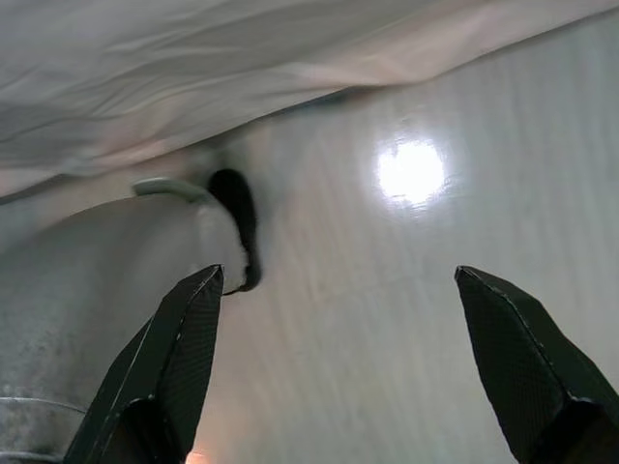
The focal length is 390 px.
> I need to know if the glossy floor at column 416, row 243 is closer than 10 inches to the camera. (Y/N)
N
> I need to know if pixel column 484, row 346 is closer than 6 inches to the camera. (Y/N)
Y
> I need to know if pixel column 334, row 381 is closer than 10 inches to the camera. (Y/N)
N
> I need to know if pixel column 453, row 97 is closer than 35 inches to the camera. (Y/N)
Y
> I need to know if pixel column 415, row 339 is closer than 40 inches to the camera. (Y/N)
Y
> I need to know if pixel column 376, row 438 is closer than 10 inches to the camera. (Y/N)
N
